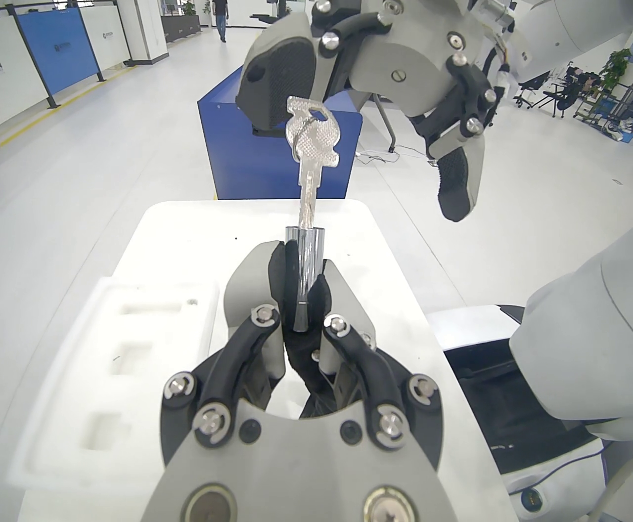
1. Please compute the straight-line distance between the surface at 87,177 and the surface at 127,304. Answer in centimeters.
Roughly 211.8 centimeters.
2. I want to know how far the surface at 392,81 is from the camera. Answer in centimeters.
13.4 centimeters, roughly.
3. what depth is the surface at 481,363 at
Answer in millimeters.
Close to 699 millimeters.
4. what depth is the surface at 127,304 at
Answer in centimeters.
Depth: 38.0 centimeters.
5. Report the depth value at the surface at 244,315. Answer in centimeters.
Approximately 8.8 centimeters.
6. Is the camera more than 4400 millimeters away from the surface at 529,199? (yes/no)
No
